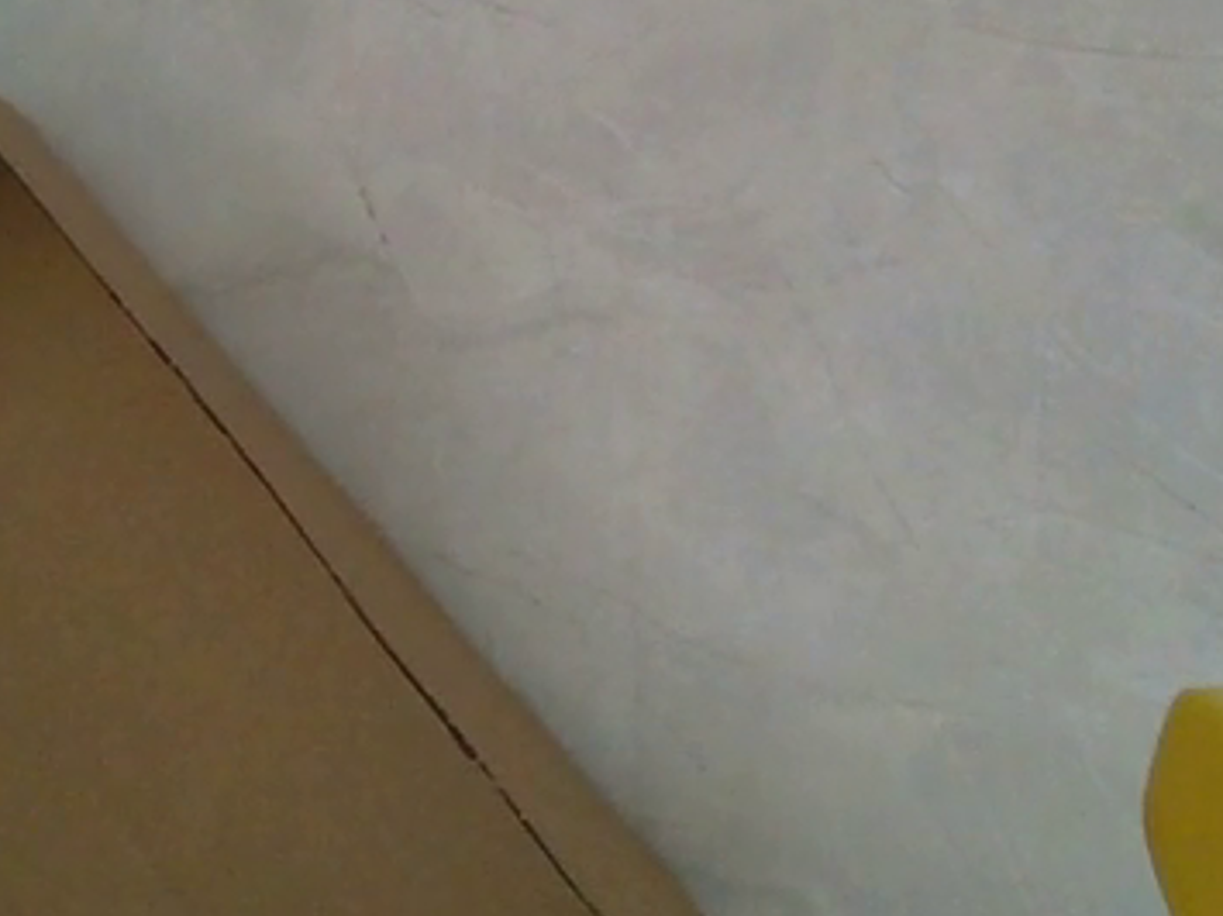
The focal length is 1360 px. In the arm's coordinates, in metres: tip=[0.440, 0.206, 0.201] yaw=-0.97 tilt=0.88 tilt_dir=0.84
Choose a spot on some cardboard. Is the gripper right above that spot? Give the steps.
Cardboard: at (235, 824)
Going straight down, the gripper lands at: (782, 796)
Gap right in the picture ≈ -0.117 m
Gap up in the picture ≈ -0.004 m
Picture right, in the arm's axes = (cos(yaw), sin(yaw)) = (cos(-0.97), sin(-0.97)) = (0.565, -0.825)
Picture up, in the arm's axes = (-sin(yaw), cos(yaw)) = (0.825, 0.565)
Move = gap right × picture right + gap up × picture up = -0.117 × (0.565, -0.825) + (-0.004) × (0.825, 0.565) = (-0.069, 0.094) m
Target = tip + move = (0.440, 0.206) + (-0.069, 0.094) = (0.371, 0.300) m
Distance to move = √((-0.069)² + 0.094²) = 0.117 m
Lined up (within 0.02 m)? 0.117 ≥ 0.02, so no
